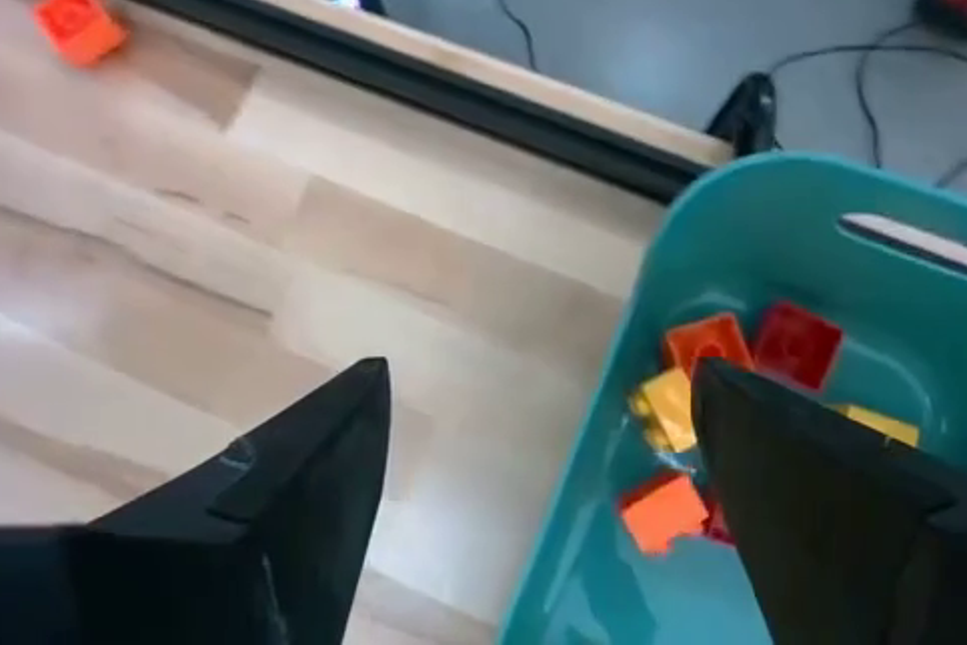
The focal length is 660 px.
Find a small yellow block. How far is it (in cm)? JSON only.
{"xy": [661, 403], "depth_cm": 27.7}
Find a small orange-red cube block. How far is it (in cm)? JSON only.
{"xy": [87, 35], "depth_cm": 34.4}
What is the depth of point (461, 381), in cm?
31.9
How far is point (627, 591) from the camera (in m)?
0.293
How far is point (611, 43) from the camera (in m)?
1.264
